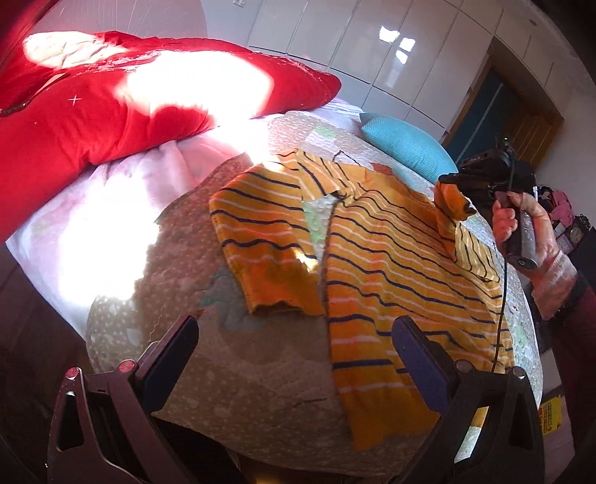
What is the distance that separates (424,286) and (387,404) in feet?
0.600

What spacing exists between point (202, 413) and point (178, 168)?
0.295 meters

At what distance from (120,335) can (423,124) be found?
2.451m

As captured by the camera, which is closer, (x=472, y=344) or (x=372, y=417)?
(x=372, y=417)

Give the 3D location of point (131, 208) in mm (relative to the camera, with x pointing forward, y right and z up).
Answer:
(213, -189, 48)

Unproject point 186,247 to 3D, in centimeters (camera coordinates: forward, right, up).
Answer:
(20.1, -10.3, 0.2)

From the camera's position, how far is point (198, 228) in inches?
8.71

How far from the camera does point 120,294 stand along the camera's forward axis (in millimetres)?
152

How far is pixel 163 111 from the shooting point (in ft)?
0.818

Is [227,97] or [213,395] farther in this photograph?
[227,97]

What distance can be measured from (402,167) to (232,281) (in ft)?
2.030

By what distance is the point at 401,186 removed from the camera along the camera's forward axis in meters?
0.468

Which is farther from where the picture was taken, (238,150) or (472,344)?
(238,150)

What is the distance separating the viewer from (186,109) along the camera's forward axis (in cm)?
28.2

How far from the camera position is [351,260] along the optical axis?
259mm

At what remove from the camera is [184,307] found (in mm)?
164

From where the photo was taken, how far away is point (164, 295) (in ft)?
0.538

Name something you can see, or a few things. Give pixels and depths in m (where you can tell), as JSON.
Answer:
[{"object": "cable", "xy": [504, 298]}, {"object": "red duvet", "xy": [111, 111]}, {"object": "quilted bed", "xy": [260, 372], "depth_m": 0.153}, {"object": "orange sweater", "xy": [391, 261], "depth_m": 0.285}]
